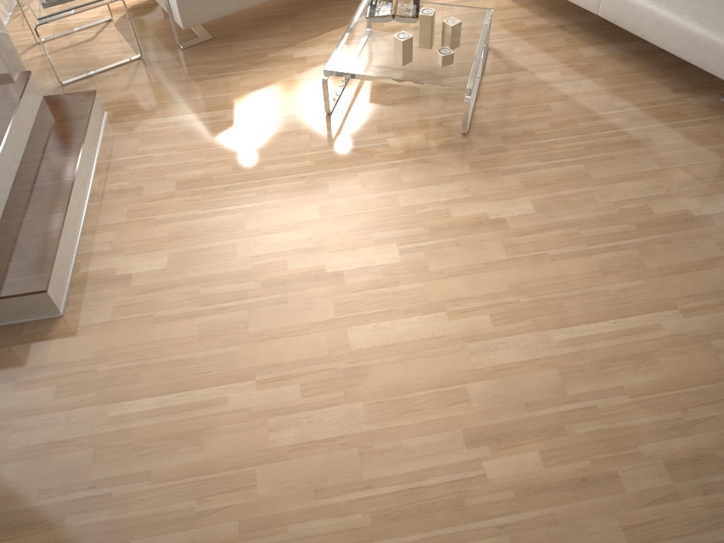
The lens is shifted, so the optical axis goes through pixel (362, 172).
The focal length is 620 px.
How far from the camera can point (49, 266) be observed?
88.7 inches

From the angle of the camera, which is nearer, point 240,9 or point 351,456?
point 351,456

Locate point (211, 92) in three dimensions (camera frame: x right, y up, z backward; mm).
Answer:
(-786, 420, -3241)

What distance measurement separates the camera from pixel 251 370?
6.86ft

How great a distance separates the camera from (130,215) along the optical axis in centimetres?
263

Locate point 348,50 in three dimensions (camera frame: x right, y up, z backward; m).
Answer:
(-0.07, 0.59, -3.02)

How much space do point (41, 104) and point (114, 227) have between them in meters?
0.84

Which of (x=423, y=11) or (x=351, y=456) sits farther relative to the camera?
(x=423, y=11)

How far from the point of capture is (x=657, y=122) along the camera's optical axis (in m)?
2.93

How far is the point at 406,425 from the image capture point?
1938 millimetres

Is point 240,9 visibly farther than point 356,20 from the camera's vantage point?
Yes

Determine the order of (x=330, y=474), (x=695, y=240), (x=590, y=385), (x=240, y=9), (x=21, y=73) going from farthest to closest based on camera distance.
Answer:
(x=240, y=9), (x=21, y=73), (x=695, y=240), (x=590, y=385), (x=330, y=474)

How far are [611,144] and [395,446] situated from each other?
1703mm

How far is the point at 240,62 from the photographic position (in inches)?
135

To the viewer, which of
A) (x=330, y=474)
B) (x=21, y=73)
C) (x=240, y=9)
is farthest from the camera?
(x=240, y=9)

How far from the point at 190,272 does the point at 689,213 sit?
6.61 ft

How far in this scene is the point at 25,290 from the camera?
7.16 feet

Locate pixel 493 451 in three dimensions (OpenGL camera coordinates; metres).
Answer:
(0.40, -0.84, -1.87)

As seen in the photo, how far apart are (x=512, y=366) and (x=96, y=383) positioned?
1.40 m

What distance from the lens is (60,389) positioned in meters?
2.07

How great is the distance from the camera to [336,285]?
2326 millimetres

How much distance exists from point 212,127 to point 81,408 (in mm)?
1426

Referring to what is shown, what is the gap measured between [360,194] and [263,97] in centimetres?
87
